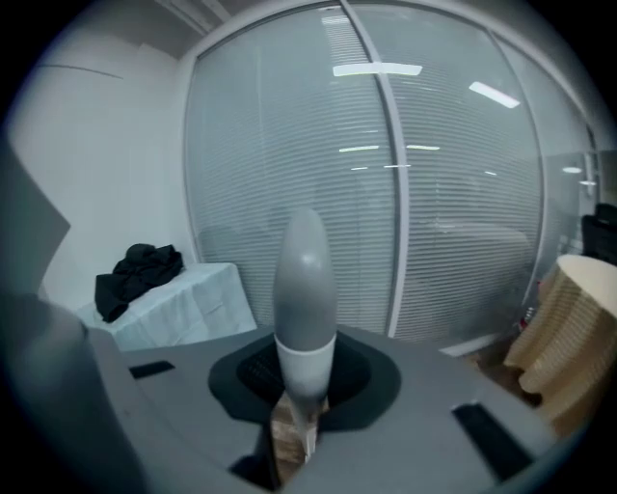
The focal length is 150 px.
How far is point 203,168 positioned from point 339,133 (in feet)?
2.289

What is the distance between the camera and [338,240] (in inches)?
23.14

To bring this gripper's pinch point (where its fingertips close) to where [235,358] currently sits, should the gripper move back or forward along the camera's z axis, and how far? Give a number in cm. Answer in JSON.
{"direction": "back", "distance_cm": 5.3}

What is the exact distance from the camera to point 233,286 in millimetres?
661

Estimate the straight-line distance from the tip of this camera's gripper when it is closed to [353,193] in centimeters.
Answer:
52.6

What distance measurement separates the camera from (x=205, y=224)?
2.310 feet

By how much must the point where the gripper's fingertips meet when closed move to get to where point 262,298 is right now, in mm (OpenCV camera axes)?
(-253, 211, 649)

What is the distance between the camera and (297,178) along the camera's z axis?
0.550m

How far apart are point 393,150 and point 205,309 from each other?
0.957m

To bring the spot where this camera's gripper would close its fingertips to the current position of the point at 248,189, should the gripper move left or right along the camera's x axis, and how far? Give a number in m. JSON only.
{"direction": "left", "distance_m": 0.273}

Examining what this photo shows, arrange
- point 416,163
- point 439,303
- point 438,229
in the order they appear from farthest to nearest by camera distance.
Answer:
point 439,303, point 438,229, point 416,163

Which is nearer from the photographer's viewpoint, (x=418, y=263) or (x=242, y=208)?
(x=418, y=263)

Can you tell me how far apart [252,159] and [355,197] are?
47.5 cm

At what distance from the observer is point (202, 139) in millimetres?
570

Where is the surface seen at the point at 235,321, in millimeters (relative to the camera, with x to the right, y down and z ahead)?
(-374, 358, 643)

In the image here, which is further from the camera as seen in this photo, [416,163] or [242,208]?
[242,208]

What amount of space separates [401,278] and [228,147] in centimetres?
99.5

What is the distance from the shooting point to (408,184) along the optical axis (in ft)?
1.499

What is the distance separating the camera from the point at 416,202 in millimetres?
470

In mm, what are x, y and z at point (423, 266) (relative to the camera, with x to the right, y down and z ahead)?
(486, 70, 530)

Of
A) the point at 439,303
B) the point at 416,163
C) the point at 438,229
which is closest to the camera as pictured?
the point at 416,163

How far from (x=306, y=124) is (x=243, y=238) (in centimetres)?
57.9

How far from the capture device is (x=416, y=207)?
47.6 centimetres

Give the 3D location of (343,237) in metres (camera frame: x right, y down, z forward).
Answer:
(0.136, -0.051, 0.580)

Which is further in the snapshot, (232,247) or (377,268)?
(232,247)

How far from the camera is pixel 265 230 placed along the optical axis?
640mm

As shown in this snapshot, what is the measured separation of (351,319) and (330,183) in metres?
0.645
